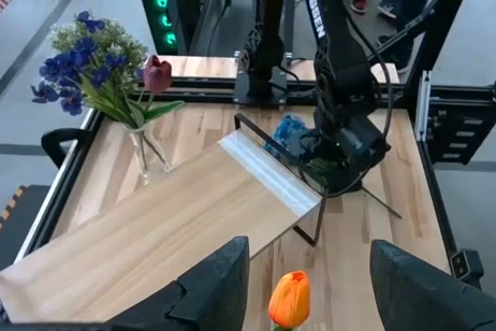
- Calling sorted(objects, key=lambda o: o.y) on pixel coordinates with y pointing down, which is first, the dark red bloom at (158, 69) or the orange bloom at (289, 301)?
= the dark red bloom
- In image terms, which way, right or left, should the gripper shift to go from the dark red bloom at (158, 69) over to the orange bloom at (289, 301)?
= right
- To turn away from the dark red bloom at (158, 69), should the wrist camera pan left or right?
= right
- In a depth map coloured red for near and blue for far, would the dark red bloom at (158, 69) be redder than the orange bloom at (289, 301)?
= no
